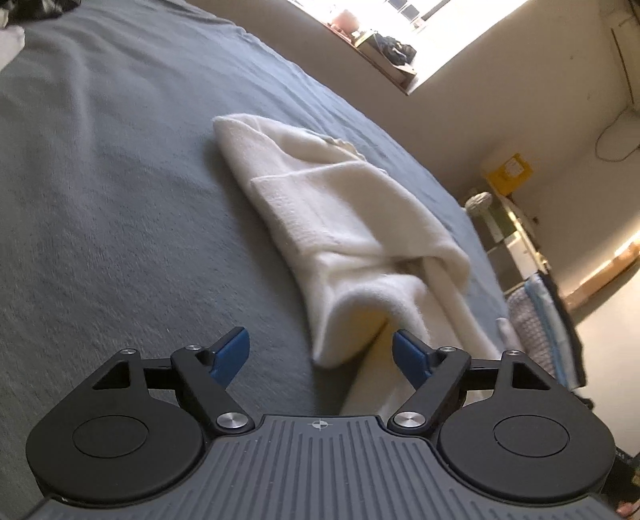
Input: Are the camera and pixel x=357, y=19 separated by more than 2.2 m? Yes or no?
Output: No.
Input: I'm wondering how far pixel x=246, y=28 is from pixel x=167, y=234. Tell me briefly.
Output: Estimated: 1.44 m.
Input: How much farther from the camera is pixel x=538, y=179 than pixel x=135, y=187? Tell me briefly.
Output: Roughly 1.45 m.
Input: What's the distance from my viewpoint to pixel x=441, y=89? Answer in a sentence.
Output: I'd estimate 1.35 m.
